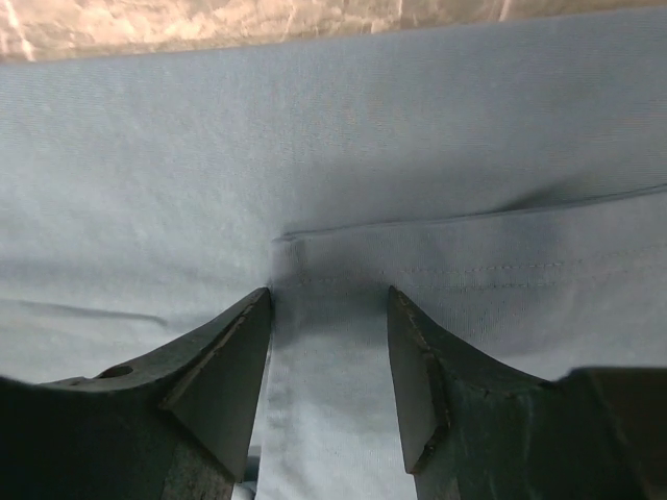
**From the camera, how far is the spot at <69, 246> in cm?**
15.2 cm

**From the camera, how far is the spot at <347, 295> in cm?**
14.8 cm

**From the camera, how far is the spot at <41, 146> in cm?**
13.7 cm

**From the camera, how far is the spot at <117, 199> in cm?**
14.5 cm

